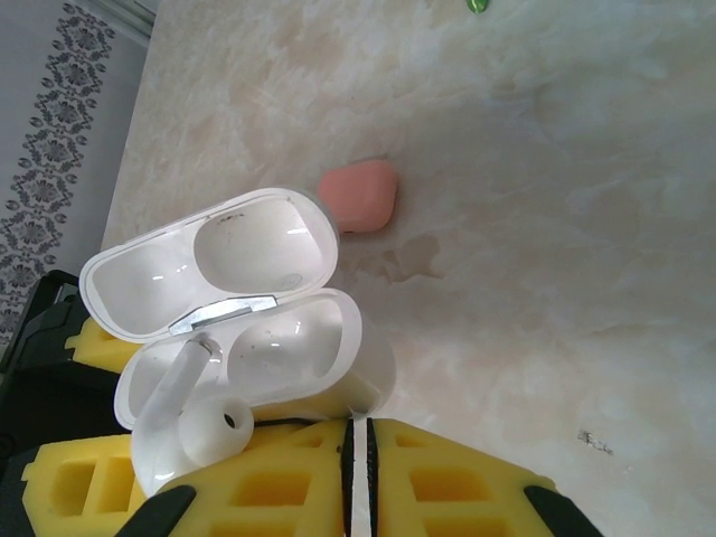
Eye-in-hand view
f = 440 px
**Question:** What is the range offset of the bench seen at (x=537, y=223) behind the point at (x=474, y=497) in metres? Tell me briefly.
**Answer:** My estimate is 0.146 m.

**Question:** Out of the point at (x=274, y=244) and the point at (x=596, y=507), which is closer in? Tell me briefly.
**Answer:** The point at (x=274, y=244) sits closer.

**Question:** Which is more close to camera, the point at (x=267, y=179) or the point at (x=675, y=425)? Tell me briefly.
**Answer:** The point at (x=675, y=425) is the nearer one.

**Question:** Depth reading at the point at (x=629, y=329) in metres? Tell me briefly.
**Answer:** It's 0.180 m away.

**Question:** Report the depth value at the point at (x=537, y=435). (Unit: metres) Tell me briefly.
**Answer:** Somewhere near 0.193 m.

